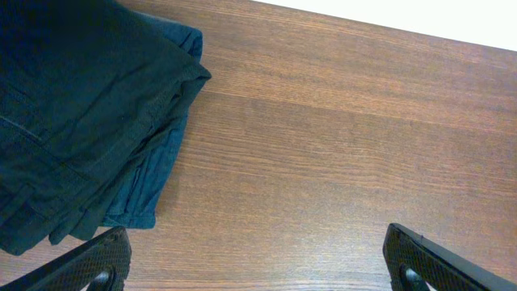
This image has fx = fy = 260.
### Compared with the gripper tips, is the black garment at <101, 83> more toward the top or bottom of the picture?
top

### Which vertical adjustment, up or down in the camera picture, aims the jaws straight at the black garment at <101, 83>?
up

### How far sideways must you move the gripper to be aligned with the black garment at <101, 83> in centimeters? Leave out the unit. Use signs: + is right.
-16.1

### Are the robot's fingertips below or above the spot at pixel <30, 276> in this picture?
above

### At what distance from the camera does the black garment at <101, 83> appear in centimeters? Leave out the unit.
26.7

